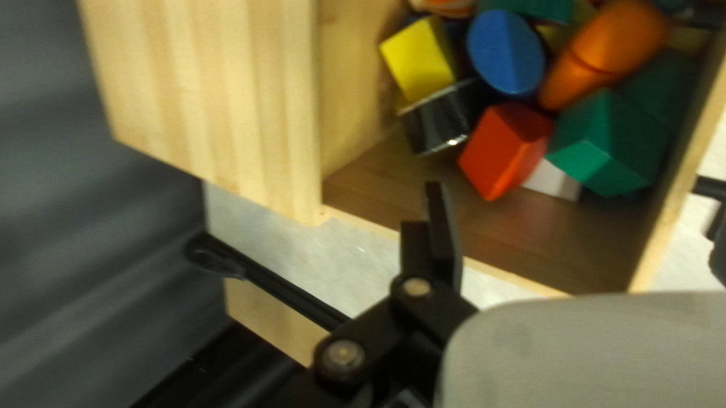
The vector from pixel (392, 349) to the open drawer at (711, 119) has a length of 13.7 cm.
The vector from pixel (445, 311) to pixel (685, 105) has a length of 19.2 cm.
The vector from pixel (550, 134) to pixel (211, 132) has a length of 19.0 cm.
